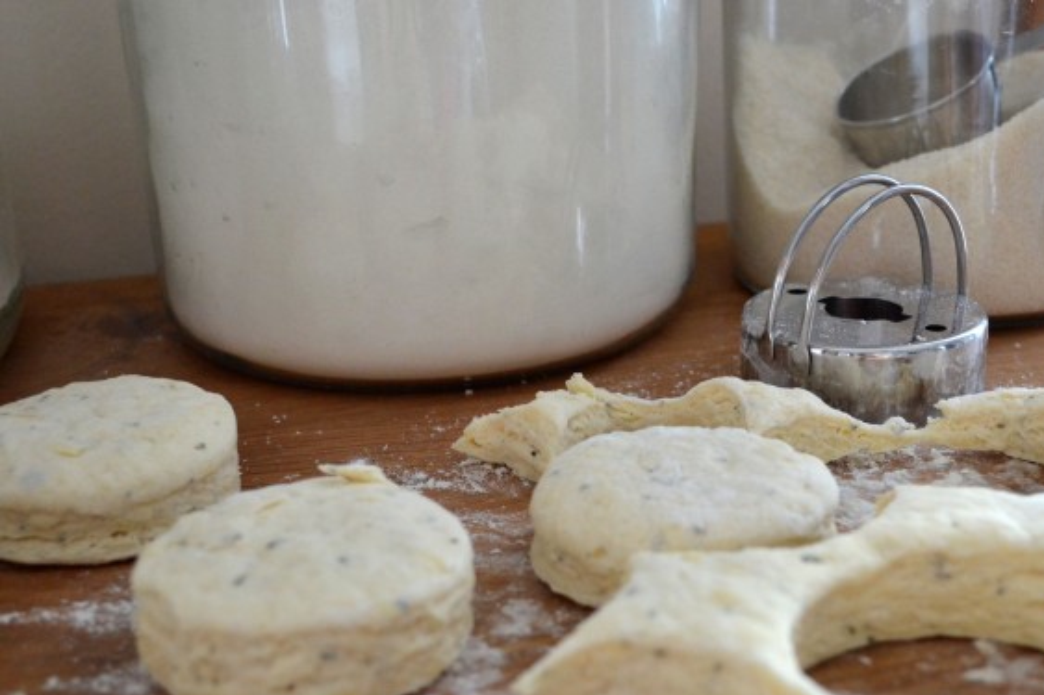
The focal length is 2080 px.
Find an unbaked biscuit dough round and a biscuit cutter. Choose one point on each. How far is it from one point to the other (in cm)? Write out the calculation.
Unbaked biscuit dough round: at (306, 597), depth ≈ 40.5 cm
Biscuit cutter: at (868, 323), depth ≈ 53.4 cm
Gap in the image plane ≈ 14.0 cm
Depth gap = 53.4 − 40.5 = 12.9 cm
Total distance = √(gap in the image plane² + depth gap²) = √(14.0² + 12.9²) = 19.0 cm
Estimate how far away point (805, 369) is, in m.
0.515
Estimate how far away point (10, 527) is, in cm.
46.4
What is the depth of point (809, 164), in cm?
57.8
